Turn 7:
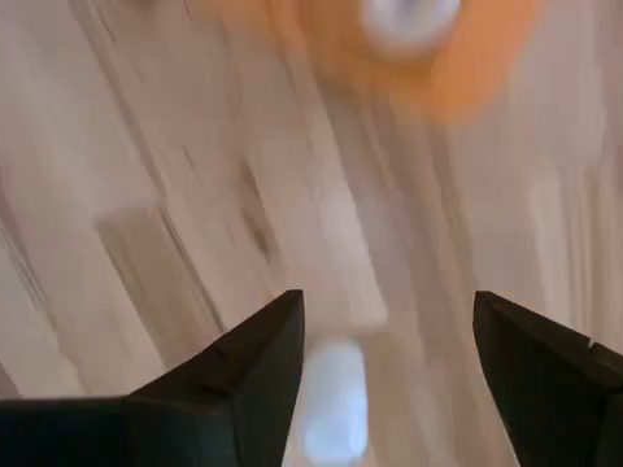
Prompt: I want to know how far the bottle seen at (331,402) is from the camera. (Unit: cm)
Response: around 24.5 cm

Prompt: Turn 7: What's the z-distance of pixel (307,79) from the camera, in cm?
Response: around 19.4 cm

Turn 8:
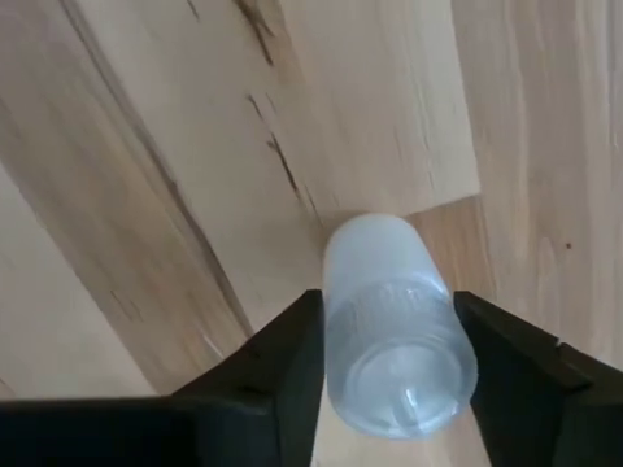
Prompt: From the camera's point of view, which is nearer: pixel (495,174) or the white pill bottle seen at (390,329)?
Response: the white pill bottle seen at (390,329)

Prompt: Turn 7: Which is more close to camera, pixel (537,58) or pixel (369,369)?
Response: pixel (537,58)

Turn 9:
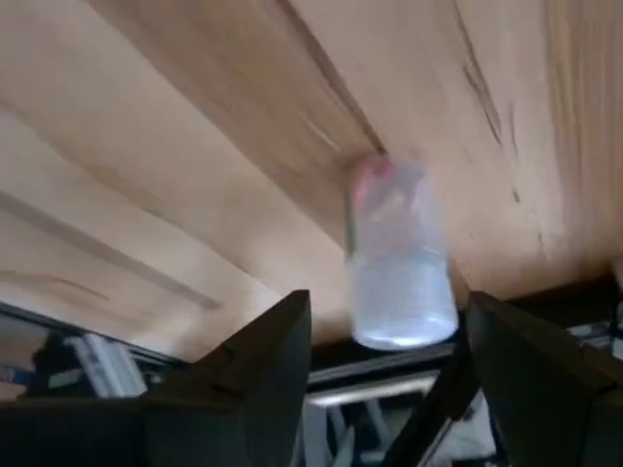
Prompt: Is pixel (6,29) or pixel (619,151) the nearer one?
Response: pixel (6,29)

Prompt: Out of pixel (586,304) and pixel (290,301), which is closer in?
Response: pixel (290,301)

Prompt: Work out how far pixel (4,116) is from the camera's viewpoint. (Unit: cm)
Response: around 13.2 cm

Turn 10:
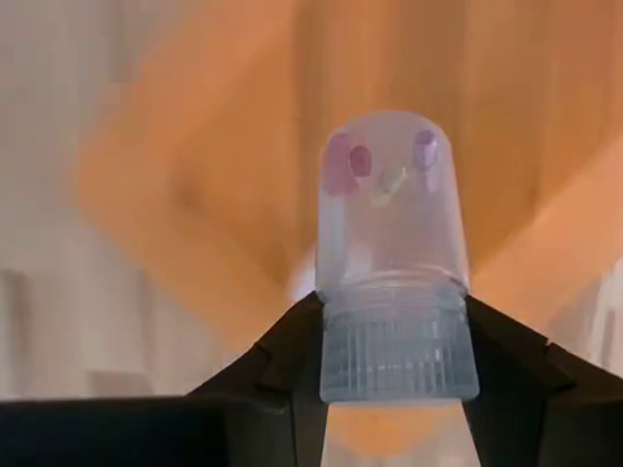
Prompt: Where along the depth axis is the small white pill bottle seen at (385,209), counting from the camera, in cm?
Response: around 9.2 cm

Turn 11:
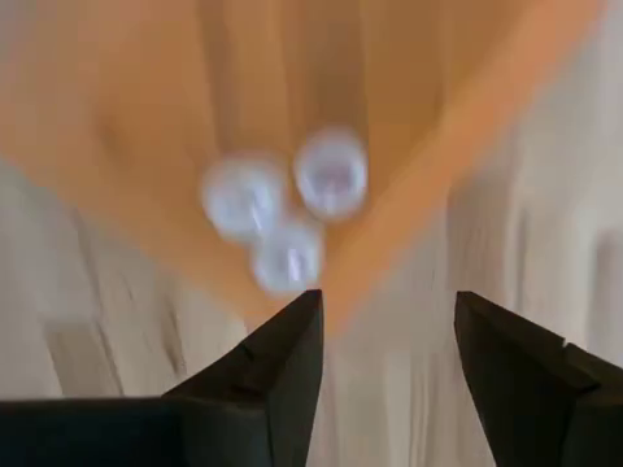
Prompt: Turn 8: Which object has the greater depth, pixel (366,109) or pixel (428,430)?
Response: pixel (366,109)

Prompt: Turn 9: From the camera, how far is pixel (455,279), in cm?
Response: around 22.1 cm

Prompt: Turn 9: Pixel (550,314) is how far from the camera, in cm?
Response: around 24.0 cm

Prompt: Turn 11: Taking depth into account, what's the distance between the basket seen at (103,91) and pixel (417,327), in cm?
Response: around 22.9 cm

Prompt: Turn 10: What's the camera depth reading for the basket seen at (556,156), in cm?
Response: around 20.8 cm

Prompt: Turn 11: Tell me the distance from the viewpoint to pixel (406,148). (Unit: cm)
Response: around 23.7 cm

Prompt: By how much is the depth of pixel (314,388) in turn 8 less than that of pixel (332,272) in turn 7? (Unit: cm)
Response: 13.4 cm

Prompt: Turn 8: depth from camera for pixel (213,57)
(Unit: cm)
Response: around 11.1 cm

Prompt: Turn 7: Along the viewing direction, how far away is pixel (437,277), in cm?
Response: around 21.9 cm

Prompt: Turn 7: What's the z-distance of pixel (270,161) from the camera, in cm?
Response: around 20.6 cm

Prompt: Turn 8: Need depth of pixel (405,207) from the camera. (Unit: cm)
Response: around 12.8 cm

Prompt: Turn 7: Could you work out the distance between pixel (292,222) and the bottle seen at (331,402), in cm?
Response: around 11.1 cm

